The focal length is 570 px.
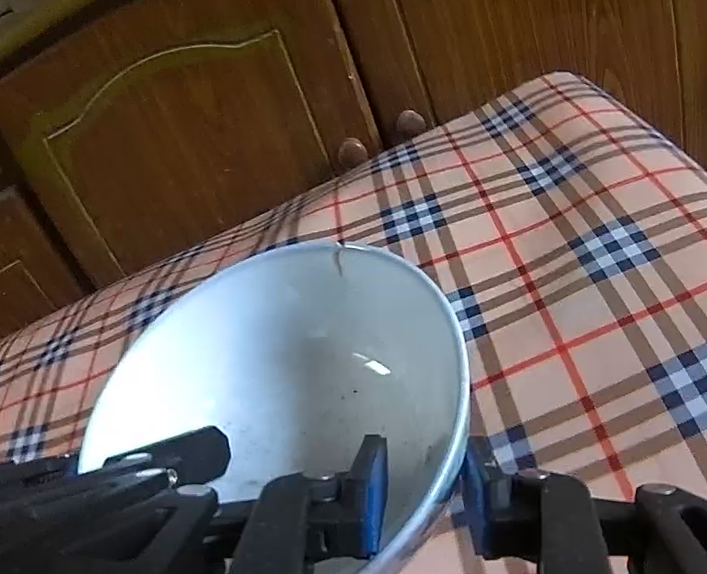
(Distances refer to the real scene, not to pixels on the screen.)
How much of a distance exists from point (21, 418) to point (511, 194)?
38.0 centimetres

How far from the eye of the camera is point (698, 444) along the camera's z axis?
187 mm

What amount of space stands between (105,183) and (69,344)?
20.0 centimetres

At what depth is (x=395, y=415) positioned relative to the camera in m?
0.17

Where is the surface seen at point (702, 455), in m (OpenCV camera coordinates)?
(0.132, 0.064, 0.184)

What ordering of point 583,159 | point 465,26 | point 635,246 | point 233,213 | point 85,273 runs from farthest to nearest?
point 85,273 → point 233,213 → point 465,26 → point 583,159 → point 635,246

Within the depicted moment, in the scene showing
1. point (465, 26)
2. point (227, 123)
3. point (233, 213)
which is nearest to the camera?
point (465, 26)

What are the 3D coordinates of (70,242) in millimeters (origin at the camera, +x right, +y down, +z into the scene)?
(-314, -51, 582)

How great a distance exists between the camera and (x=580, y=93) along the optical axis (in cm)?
41.6

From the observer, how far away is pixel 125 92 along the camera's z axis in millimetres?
489

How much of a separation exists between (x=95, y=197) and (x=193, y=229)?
0.11 metres

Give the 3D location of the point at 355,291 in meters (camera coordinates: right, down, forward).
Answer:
(0.001, 0.001, 0.175)

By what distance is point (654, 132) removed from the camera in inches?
13.97

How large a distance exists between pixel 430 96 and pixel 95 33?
31.8 centimetres

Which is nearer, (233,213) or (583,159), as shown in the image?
(583,159)

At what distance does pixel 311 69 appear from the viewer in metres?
0.49

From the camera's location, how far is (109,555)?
72mm

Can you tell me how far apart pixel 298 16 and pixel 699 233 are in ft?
1.20

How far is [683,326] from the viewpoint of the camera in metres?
0.23

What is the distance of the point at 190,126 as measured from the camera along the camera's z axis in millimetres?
514

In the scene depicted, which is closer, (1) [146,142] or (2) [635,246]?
(2) [635,246]

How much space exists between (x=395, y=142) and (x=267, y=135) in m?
0.12

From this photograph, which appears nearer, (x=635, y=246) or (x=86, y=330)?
(x=635, y=246)
